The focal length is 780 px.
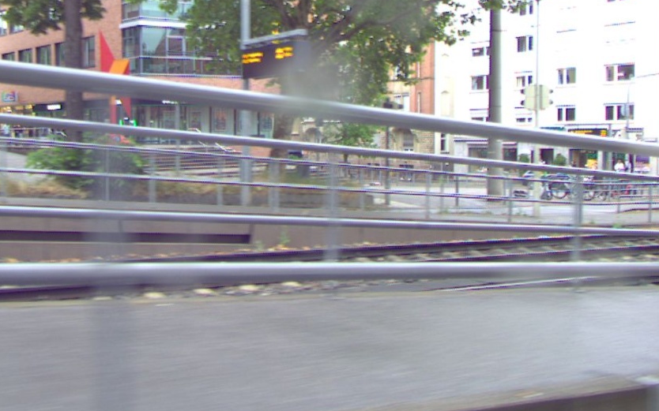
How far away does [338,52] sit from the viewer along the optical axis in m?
30.5

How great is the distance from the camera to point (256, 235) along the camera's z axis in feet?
42.8

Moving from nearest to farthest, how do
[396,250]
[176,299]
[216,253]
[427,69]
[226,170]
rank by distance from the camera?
1. [176,299]
2. [216,253]
3. [396,250]
4. [226,170]
5. [427,69]

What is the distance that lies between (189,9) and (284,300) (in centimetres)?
2193

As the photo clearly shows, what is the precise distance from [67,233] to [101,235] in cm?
53

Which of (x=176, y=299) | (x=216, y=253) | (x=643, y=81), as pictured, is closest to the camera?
(x=176, y=299)

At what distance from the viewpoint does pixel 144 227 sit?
11777 millimetres

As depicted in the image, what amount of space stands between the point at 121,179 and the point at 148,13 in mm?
44860

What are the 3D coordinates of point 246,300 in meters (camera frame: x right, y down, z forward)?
(-0.85, 0.92, 7.85)

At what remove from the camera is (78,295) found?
8.14m

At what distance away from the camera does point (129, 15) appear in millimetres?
43772

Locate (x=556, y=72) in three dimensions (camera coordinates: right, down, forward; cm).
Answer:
(1707, -1002, 6501)

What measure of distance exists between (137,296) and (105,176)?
6681 mm

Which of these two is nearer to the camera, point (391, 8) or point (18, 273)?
point (18, 273)

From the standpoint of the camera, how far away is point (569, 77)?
63.9 meters

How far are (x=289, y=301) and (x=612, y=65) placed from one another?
6257cm

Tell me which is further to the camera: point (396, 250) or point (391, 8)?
point (391, 8)

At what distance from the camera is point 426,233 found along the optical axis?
51.5 feet

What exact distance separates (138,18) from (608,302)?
137 ft

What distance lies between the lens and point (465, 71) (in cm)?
7135

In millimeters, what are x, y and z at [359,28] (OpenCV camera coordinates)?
(978, -6047, 28240)

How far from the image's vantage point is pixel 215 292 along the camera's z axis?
874 centimetres

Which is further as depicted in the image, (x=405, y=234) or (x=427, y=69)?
(x=427, y=69)
